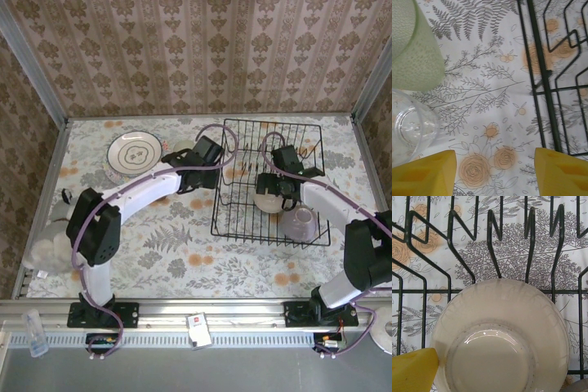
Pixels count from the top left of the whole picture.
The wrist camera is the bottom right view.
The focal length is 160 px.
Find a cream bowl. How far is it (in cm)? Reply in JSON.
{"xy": [501, 339], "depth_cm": 8.9}
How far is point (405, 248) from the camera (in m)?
0.19
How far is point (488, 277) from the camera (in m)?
0.18
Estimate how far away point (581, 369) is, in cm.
16.7
